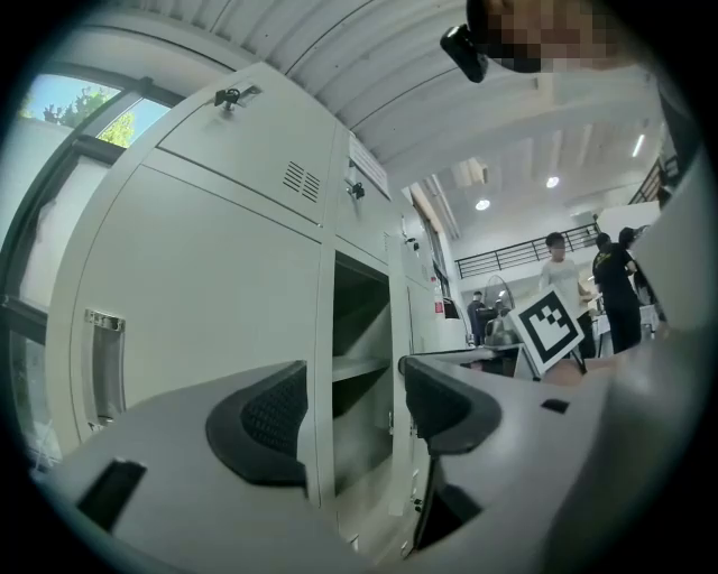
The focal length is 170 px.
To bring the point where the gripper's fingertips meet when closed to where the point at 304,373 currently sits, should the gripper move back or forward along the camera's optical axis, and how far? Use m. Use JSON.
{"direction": "back", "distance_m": 0.029}

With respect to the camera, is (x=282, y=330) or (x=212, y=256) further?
(x=282, y=330)

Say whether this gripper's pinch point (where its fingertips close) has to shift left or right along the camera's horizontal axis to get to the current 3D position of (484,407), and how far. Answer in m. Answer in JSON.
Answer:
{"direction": "right", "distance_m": 0.032}

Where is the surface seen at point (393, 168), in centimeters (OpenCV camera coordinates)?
(35.9, -113.9, 149.0)

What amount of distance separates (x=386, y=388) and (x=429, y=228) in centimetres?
578.6

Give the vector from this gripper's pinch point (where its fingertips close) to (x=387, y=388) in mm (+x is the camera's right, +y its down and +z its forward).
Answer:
(77, 245, 316)

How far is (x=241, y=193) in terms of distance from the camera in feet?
0.569

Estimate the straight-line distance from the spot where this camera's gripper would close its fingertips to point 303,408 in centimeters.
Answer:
5.2

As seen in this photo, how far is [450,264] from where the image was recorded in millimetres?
5558

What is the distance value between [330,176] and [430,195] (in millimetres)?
5293

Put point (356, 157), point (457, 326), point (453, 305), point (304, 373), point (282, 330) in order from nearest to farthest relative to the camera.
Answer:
point (304, 373) → point (282, 330) → point (356, 157) → point (457, 326) → point (453, 305)

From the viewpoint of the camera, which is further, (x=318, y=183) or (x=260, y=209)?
(x=318, y=183)

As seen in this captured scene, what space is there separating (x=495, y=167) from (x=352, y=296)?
17.976 ft

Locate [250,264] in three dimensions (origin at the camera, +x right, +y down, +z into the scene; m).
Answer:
(-0.120, -0.021, 0.172)

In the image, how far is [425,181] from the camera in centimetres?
407.0

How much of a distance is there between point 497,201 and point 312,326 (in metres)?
6.703

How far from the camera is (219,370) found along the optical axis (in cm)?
12.3

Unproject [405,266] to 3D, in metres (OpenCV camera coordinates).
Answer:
(0.152, -0.051, 0.522)

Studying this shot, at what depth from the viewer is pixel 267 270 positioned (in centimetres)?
18.7

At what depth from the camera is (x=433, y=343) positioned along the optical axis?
0.587 m

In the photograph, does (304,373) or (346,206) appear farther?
(346,206)

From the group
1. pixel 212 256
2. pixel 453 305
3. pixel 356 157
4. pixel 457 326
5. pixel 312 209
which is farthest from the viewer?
pixel 453 305

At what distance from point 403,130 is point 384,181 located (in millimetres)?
1253

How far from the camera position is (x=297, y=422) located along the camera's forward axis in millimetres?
68

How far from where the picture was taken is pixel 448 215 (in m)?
5.258

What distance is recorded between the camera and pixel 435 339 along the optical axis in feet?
2.030

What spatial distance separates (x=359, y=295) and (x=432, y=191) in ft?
16.995
